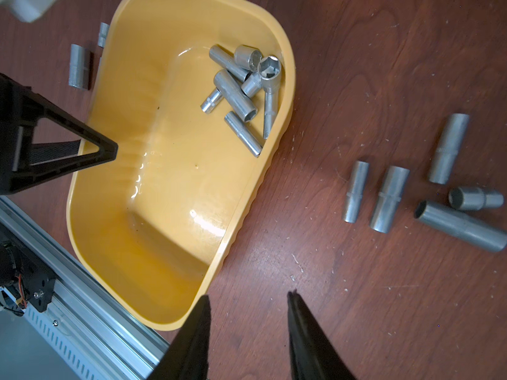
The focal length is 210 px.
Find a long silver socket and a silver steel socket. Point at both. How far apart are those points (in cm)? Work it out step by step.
Long silver socket: pixel (453, 222), depth ≈ 14.4 cm
Silver steel socket: pixel (360, 167), depth ≈ 16.5 cm
Offset across the image ≈ 6.4 cm
Depth offset = 16.5 - 14.4 = 2.1 cm
Distance = √(offset across the image² + depth offset²) = √(6.4² + 2.1²) = 6.7 cm
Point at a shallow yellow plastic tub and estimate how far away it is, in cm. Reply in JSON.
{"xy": [159, 206], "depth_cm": 24.4}
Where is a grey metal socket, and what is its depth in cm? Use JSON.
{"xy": [455, 128], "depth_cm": 14.3}
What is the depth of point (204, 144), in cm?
21.9
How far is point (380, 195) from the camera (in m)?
0.16
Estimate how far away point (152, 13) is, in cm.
17.6
